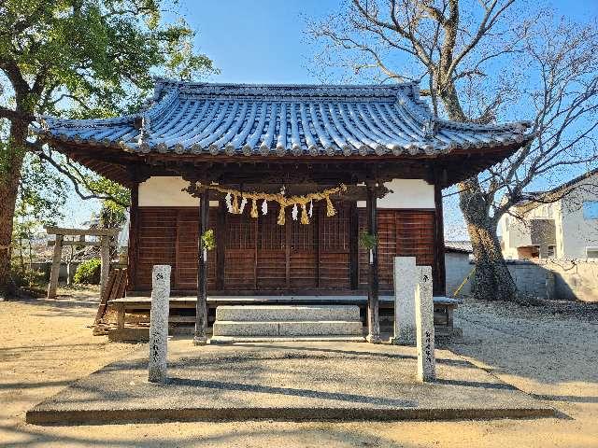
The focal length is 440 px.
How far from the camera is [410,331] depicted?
849 cm

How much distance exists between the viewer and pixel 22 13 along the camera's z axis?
49.3 feet

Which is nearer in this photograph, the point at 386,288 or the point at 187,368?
the point at 187,368

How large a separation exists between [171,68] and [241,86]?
35.3ft

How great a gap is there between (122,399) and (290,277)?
543 cm

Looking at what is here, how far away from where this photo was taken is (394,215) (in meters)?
10.5

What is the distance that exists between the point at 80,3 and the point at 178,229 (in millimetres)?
11480

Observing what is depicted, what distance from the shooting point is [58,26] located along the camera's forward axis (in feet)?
49.0

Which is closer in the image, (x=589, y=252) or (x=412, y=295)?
(x=412, y=295)

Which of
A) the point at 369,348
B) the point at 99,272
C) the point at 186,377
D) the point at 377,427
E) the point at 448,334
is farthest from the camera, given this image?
the point at 99,272

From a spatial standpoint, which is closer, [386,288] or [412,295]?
[412,295]

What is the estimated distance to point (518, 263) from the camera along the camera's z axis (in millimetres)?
23438

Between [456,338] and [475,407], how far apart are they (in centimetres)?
465

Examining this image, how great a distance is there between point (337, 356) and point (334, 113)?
698 centimetres

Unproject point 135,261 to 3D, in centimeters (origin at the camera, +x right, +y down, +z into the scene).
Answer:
(-376, 87, 1023)

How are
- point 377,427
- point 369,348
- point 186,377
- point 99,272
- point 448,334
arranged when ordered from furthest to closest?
1. point 99,272
2. point 448,334
3. point 369,348
4. point 186,377
5. point 377,427

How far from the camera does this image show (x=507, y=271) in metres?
19.9

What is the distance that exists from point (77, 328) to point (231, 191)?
6493 mm

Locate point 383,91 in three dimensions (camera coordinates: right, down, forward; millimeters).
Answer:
(2507, -3947, 13133)

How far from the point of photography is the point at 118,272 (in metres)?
11.0

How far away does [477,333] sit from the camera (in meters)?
11.2

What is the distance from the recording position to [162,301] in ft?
20.5

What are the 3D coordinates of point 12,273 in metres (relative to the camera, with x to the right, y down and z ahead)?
(-13.20, 2.30, 20.42)
